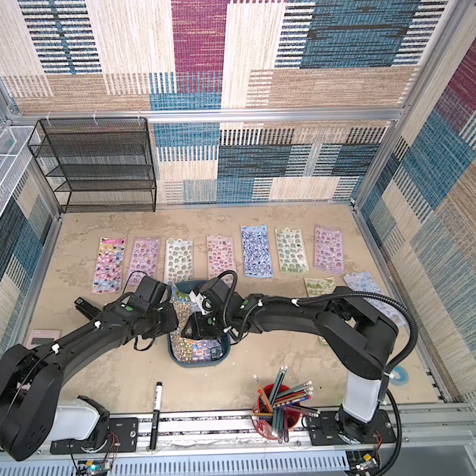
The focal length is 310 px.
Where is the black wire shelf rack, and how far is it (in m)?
(87, 164), 1.121 m
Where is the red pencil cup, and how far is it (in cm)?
(277, 410), 72.5 cm
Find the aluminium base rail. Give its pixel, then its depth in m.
(190, 437), 0.757 m
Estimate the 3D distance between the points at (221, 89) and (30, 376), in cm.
84.1
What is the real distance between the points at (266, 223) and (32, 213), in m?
0.838
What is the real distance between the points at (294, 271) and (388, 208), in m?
0.401
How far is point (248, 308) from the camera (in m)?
0.677
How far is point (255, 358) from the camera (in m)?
0.865
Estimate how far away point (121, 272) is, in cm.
103.2
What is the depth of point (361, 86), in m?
0.915
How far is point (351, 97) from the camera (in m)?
0.941
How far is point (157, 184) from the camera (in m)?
1.171
